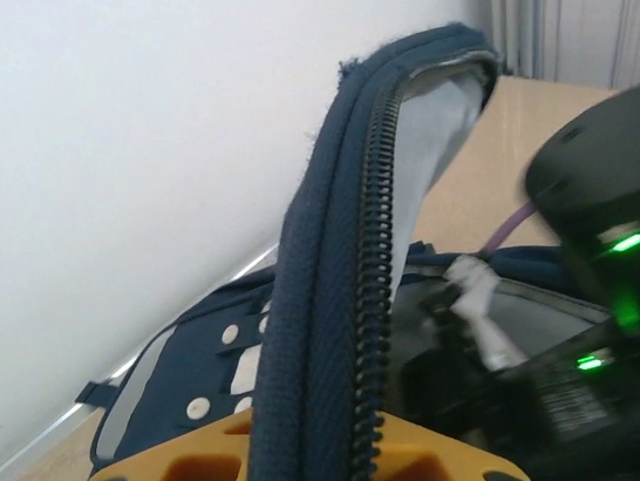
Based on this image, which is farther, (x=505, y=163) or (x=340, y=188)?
(x=505, y=163)

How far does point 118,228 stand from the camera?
460mm

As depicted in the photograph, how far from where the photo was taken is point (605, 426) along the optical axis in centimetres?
15.7

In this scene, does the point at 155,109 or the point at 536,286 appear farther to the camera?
the point at 155,109

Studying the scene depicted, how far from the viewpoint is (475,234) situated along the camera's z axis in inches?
17.70

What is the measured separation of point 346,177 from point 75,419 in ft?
1.515

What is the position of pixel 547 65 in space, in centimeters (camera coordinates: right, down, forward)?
(31.9, -24.5, 65.9)

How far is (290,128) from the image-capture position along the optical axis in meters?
0.553

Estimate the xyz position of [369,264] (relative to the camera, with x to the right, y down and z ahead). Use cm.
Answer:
(0.7, 0.4, 6.7)

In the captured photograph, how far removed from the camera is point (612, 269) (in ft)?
0.434

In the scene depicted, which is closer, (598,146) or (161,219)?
(598,146)

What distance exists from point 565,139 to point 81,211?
16.31 inches

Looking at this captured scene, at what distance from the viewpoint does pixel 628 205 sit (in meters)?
0.123

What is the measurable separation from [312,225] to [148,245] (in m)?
0.456

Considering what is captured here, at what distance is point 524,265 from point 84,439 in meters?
0.399

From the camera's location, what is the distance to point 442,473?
0.066m

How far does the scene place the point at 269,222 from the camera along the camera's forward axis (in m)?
0.585

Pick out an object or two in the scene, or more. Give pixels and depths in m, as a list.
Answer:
- student bag [331, 329]: 0.064 m
